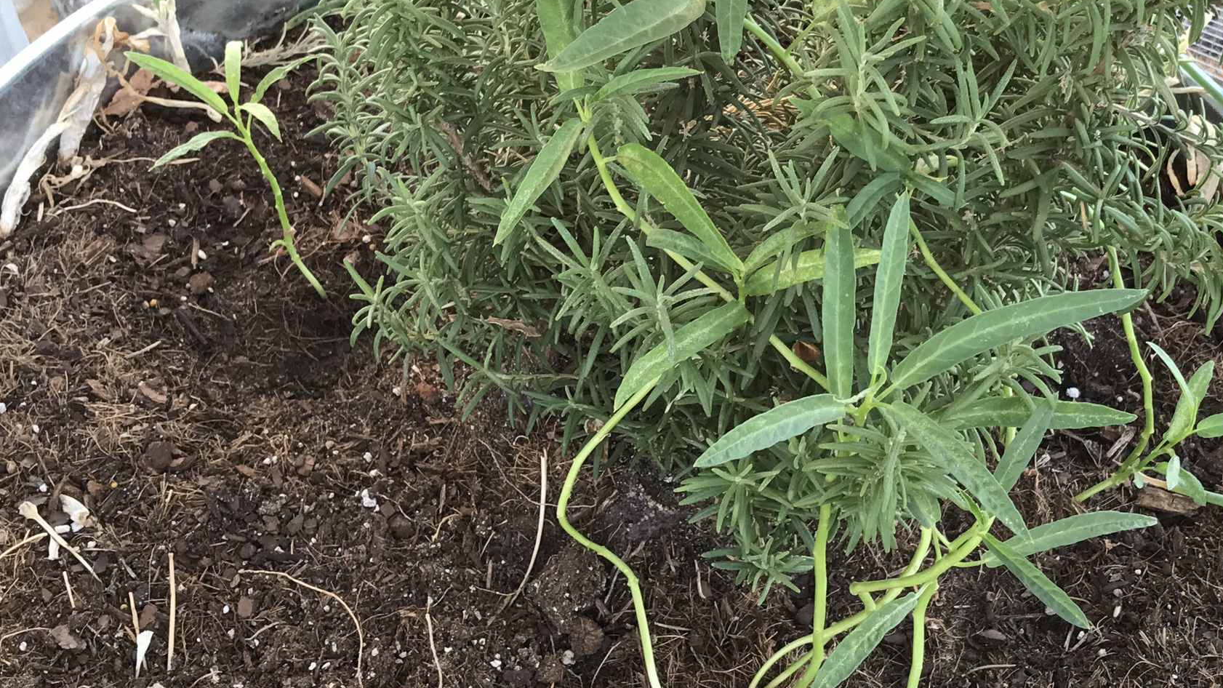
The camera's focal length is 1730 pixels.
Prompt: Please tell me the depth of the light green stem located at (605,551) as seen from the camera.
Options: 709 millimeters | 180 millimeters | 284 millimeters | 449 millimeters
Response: 709 millimeters

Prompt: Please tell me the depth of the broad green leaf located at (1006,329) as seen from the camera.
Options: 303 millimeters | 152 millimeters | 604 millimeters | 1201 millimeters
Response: 604 millimeters

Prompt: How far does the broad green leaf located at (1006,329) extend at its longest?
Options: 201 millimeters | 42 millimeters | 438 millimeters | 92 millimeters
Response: 92 millimeters

